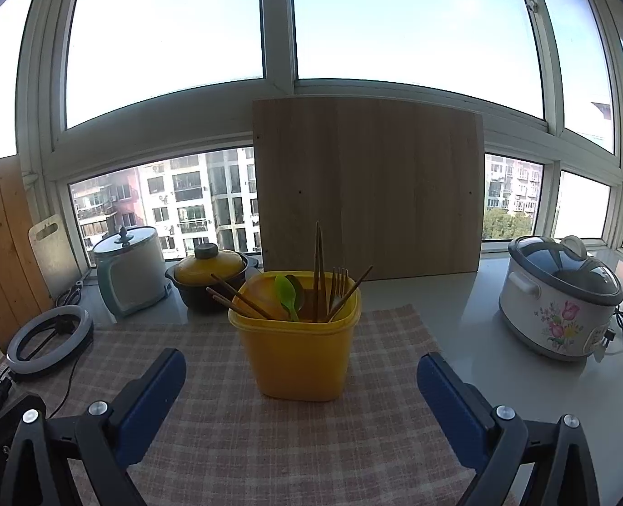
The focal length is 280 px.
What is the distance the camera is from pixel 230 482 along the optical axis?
0.717ft

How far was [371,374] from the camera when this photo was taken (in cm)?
37.4

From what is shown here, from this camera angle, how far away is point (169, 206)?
26.55 inches

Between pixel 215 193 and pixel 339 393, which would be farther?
pixel 215 193

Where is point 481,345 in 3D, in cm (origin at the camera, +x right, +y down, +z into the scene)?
(30.0, 15.6, 40.5)

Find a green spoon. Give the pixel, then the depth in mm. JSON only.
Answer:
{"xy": [287, 295], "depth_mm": 358}

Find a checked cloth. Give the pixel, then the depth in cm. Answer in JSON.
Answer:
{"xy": [278, 456], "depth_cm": 25.5}

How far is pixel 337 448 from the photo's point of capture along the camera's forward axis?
0.870 feet

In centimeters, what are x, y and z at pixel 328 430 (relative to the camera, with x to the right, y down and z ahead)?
(2.3, 21.4, 28.9)

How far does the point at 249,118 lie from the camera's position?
545 mm

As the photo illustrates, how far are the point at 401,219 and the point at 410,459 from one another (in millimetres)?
487

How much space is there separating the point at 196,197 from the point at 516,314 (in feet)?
2.508

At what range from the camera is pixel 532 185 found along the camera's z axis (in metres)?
0.730

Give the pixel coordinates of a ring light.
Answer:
(49, 332)

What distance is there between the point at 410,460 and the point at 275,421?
0.571ft

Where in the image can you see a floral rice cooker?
(562, 303)

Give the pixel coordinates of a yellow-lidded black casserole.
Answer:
(210,281)

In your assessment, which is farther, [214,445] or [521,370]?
[521,370]

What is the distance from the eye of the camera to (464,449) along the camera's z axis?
62mm

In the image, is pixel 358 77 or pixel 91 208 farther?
pixel 91 208

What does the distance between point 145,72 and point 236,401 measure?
2.434ft

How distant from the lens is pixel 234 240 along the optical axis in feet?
2.399

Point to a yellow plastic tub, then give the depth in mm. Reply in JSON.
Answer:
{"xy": [296, 352], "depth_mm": 285}
